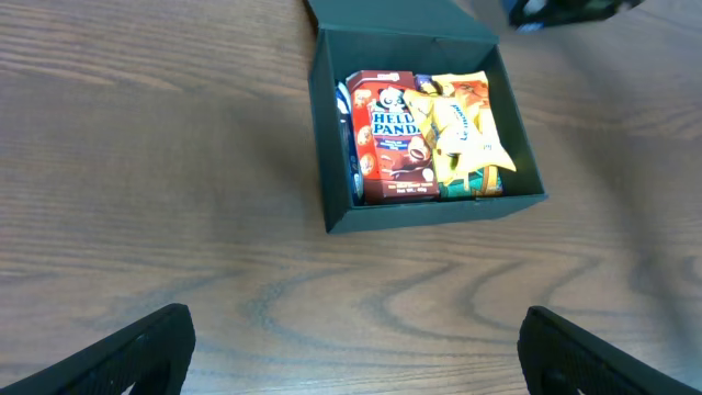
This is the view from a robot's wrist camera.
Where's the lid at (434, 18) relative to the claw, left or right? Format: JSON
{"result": "right"}

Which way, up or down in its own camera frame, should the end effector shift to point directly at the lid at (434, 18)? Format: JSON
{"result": "up"}

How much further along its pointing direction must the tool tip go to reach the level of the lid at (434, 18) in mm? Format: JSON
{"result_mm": 378}

